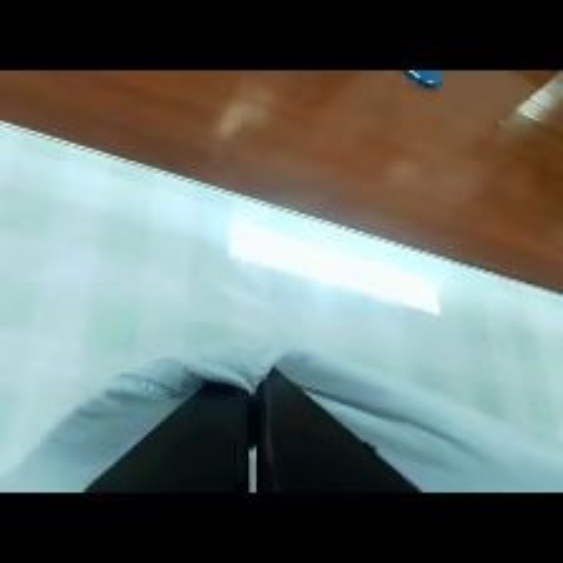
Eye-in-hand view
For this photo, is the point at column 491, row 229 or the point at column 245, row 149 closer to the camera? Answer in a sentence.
Of the point at column 491, row 229 and the point at column 245, row 149, the shallower in depth is the point at column 245, row 149.
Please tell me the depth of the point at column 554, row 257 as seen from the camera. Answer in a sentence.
The distance from the camera to the point at column 554, row 257 comes out to 77.0 cm.
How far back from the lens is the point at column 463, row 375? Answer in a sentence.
The camera is separated from the point at column 463, row 375 by 60.4 cm.
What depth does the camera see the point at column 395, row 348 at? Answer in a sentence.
The z-distance from the camera to the point at column 395, row 348 is 57.8 cm.
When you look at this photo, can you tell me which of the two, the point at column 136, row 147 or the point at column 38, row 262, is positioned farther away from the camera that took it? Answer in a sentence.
Comparing the point at column 38, row 262 and the point at column 136, row 147, the more distant object is the point at column 136, row 147.
